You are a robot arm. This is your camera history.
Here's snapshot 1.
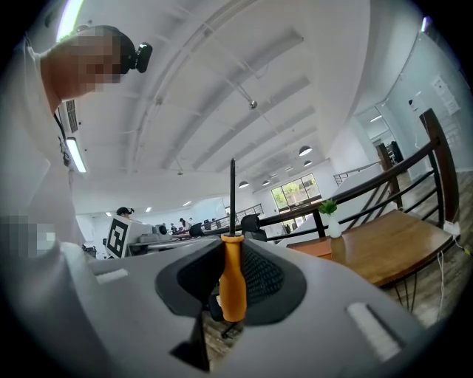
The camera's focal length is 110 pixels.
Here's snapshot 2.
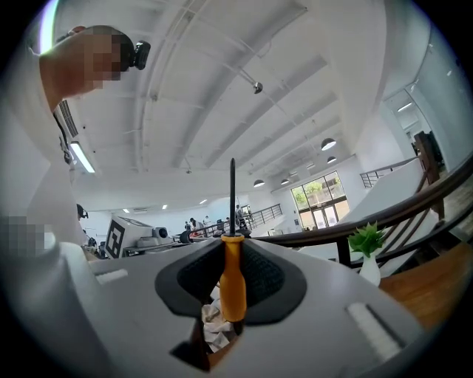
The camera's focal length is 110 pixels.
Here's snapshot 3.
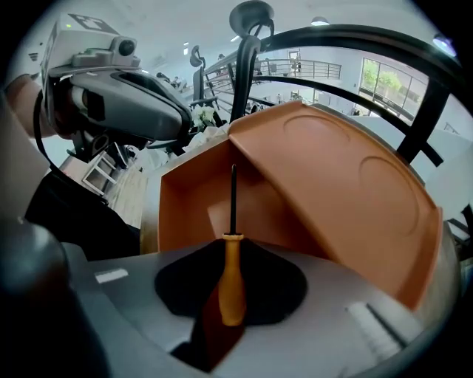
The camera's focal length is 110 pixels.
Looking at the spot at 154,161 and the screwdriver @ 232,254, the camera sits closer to the screwdriver @ 232,254.
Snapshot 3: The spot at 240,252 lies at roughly 0.3 ft from the camera.
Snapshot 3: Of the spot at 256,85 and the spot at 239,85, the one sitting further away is the spot at 256,85.
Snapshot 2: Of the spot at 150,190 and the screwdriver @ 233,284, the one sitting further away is the spot at 150,190.
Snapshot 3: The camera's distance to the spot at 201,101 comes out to 2.5 ft.
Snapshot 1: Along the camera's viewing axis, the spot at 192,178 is 18.1 ft out.
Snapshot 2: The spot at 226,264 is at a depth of 0.3 ft.
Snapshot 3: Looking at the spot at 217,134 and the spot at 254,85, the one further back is the spot at 254,85.
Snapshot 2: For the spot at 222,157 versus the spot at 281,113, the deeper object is the spot at 222,157.
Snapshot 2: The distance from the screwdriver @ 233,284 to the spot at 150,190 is 16.7 ft.
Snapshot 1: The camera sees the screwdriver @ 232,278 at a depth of 0.3 ft.
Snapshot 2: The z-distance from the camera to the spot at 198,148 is 13.0 ft.
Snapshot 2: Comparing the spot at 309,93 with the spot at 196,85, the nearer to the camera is the spot at 196,85.
